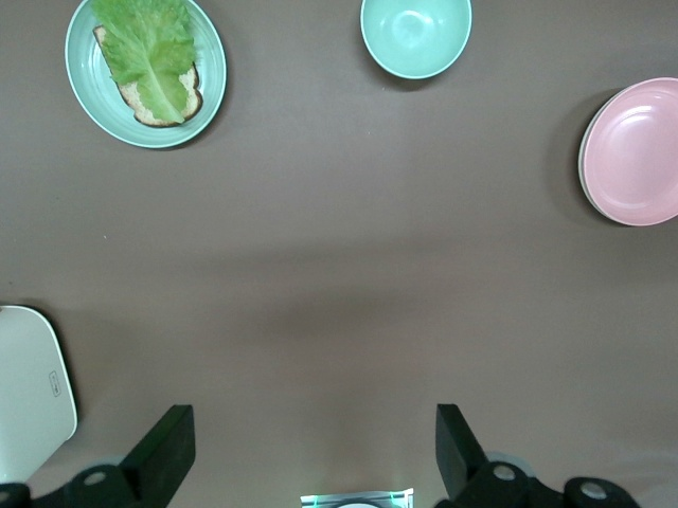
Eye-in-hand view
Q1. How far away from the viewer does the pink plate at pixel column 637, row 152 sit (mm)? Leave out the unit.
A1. 575

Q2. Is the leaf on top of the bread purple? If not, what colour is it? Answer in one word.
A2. Green

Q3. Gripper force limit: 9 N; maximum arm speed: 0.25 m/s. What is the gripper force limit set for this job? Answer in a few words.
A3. 9 N

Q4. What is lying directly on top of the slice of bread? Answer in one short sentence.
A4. A lettuce leaf is lying on top of the slice of bread.

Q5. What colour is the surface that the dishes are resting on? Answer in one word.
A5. Grey

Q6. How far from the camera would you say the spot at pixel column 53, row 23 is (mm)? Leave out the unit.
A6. 522

